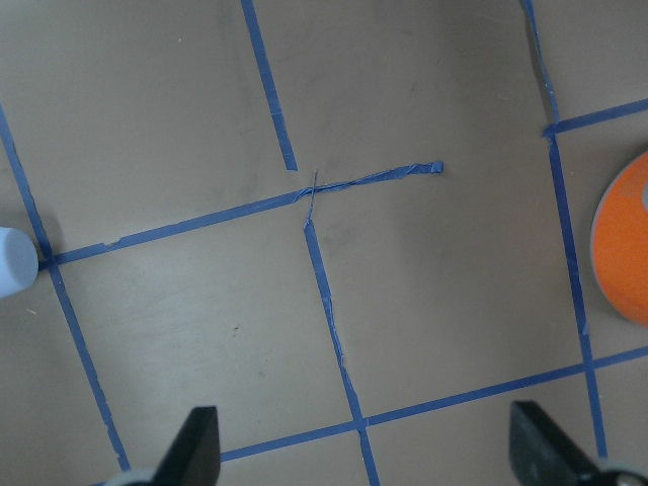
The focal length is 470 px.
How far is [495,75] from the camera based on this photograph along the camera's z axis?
1.386 feet

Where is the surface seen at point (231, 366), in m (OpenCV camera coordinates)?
(-0.093, 0.119, 0.463)

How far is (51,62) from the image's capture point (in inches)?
16.43

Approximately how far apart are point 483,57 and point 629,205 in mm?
179

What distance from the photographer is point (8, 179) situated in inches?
17.07

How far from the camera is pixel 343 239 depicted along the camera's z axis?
1.458 feet

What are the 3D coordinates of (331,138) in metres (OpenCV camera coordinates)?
(0.006, -0.097, 0.430)

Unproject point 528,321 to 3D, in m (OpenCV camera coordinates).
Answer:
(0.197, 0.075, 0.458)

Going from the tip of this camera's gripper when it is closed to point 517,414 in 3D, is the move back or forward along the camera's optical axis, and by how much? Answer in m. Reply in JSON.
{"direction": "back", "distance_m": 0.022}

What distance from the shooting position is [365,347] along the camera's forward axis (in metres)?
0.461

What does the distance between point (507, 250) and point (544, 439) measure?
1.144 feet

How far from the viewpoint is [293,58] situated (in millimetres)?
419

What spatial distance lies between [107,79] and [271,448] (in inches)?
15.17

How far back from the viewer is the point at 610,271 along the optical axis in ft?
1.379

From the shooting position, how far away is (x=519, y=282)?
45.2 cm

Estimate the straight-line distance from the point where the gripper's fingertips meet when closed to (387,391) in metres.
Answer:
0.323

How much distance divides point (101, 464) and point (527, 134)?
1.733ft

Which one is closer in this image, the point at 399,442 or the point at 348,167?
the point at 348,167

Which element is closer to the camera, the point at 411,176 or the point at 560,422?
the point at 411,176

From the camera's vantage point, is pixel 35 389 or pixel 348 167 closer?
pixel 348 167

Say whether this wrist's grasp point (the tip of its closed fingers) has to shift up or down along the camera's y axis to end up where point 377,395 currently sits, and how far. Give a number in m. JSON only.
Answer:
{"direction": "down", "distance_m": 0.092}

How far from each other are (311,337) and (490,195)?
8.55 inches

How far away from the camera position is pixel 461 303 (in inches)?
17.90

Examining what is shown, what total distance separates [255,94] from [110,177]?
154mm

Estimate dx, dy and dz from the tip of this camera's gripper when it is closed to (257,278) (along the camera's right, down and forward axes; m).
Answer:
(-0.077, -0.025, 0.289)
